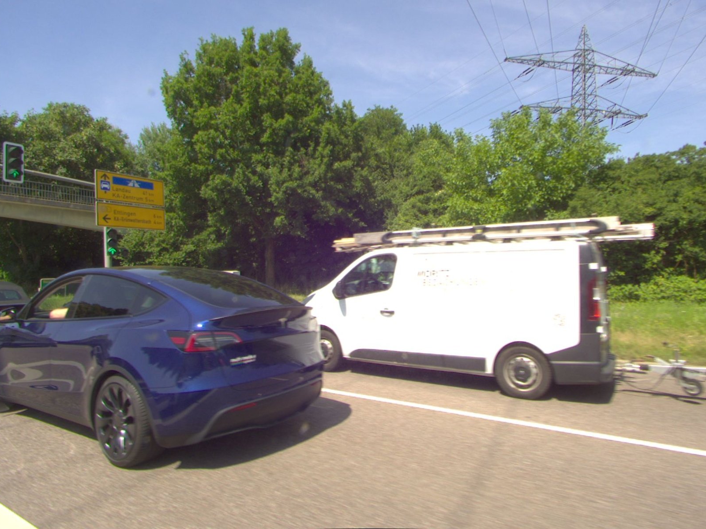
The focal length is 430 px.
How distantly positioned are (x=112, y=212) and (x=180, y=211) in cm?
553

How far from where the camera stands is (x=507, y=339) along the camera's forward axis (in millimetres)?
5280

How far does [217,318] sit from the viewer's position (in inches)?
135

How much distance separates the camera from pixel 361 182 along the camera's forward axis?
22.6 metres

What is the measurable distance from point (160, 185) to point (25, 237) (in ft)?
60.5

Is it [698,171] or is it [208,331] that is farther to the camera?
[698,171]

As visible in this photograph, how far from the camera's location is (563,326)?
4963 mm

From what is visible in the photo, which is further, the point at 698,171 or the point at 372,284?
the point at 698,171

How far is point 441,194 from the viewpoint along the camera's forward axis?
24.1m

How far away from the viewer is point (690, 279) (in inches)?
569

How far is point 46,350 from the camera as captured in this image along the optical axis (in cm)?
424

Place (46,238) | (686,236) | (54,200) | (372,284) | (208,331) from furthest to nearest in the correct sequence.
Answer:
(46,238) → (54,200) → (686,236) → (372,284) → (208,331)

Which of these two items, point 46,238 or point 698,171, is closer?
point 698,171

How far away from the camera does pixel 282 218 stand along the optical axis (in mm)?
21483

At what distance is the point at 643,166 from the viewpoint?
54.6 ft

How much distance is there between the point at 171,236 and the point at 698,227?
967 inches

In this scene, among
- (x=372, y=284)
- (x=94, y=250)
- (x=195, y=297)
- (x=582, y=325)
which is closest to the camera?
(x=195, y=297)

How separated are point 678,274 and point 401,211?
13.3m

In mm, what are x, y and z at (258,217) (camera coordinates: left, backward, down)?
(5651, -26305, -2708)

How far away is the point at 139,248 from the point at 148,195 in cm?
866

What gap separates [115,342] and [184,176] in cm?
2333

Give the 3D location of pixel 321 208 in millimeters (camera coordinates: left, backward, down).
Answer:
(1586, -21837, -2706)

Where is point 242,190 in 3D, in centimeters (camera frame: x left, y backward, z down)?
(543, -2175, -353)
